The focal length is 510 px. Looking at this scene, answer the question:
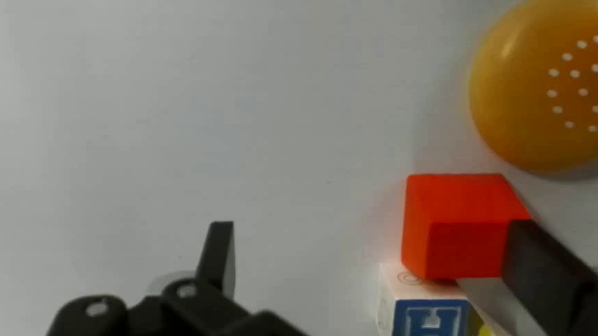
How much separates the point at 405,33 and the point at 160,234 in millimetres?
127

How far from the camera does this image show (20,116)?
0.634ft

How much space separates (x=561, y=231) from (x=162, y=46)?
7.12 inches

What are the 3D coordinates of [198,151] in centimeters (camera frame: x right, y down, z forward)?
(-4.0, -0.7, 20.1)

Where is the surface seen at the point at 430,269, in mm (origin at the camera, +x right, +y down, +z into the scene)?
(48, 37, 186)

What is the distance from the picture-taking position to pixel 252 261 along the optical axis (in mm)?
218

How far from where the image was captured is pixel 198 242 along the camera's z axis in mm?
213

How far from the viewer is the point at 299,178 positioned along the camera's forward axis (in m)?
0.207

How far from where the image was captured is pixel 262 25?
18.8cm

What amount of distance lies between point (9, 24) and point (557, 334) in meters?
0.205

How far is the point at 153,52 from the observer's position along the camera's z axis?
0.619 feet

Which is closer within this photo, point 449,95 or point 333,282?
point 449,95

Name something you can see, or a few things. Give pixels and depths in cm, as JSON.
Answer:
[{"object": "red block", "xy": [460, 226], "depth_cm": 18.0}, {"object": "table", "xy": [122, 98], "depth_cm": 19.3}]

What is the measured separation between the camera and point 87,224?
0.209 metres

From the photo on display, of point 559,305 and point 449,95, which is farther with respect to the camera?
point 449,95

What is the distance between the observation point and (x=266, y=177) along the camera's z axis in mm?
206

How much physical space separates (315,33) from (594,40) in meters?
0.095

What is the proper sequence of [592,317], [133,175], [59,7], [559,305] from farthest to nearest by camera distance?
[133,175], [59,7], [559,305], [592,317]
